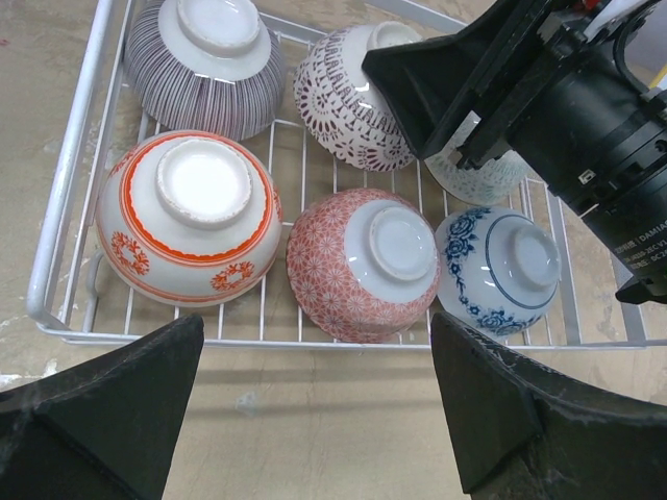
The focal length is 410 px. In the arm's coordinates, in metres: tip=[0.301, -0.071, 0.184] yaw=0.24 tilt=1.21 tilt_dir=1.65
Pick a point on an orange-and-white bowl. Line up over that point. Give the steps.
Orange-and-white bowl: at (191, 213)
Where the gripper would land: (233, 360)
Offset right in the image ~ -0.045 m
Offset up in the image ~ 0.063 m
Image right, in the arm's axes = (cos(yaw), sin(yaw)) = (cos(0.24), sin(0.24)) = (0.971, 0.238)
Image up, in the arm's axes = (-sin(yaw), cos(yaw)) = (-0.238, 0.971)
Move = offset right * image right + offset up * image up = -0.045 * (0.971, 0.238) + 0.063 * (-0.238, 0.971) = (-0.059, 0.050) m
Target = tip + move = (0.301, -0.071) + (-0.059, 0.050) = (0.242, -0.021) m
Distance to move = sqrt((-0.059)**2 + 0.050**2) = 0.077 m
Lined up before the move (within 0.02 m)? 0.077 >= 0.02, so no
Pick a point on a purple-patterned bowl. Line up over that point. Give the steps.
Purple-patterned bowl: at (204, 65)
Where the gripper would land: (233, 360)
Offset right in the image ~ -0.049 m
Offset up in the image ~ 0.165 m
Image right, in the arm's axes = (cos(yaw), sin(yaw)) = (cos(0.24), sin(0.24)) = (0.971, 0.238)
Image up, in the arm's axes = (-sin(yaw), cos(yaw)) = (-0.238, 0.971)
Move = offset right * image right + offset up * image up = -0.049 * (0.971, 0.238) + 0.165 * (-0.238, 0.971) = (-0.087, 0.149) m
Target = tip + move = (0.301, -0.071) + (-0.087, 0.149) = (0.214, 0.078) m
Distance to move = sqrt((-0.087)**2 + 0.149**2) = 0.173 m
Lined up before the move (within 0.02 m)? 0.173 >= 0.02, so no
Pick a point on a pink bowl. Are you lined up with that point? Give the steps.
Pink bowl: at (362, 254)
Where the gripper would land: (233, 360)
Offset right in the image ~ 0.055 m
Offset up in the image ~ 0.058 m
Image right, in the arm's axes = (cos(yaw), sin(yaw)) = (cos(0.24), sin(0.24)) = (0.971, 0.238)
Image up, in the arm's axes = (-sin(yaw), cos(yaw)) = (-0.238, 0.971)
Move = offset right * image right + offset up * image up = 0.055 * (0.971, 0.238) + 0.058 * (-0.238, 0.971) = (0.040, 0.069) m
Target = tip + move = (0.301, -0.071) + (0.040, 0.069) = (0.341, -0.002) m
Distance to move = sqrt(0.040**2 + 0.069**2) = 0.080 m
Lined up (within 0.02 m)? 0.080 >= 0.02, so no
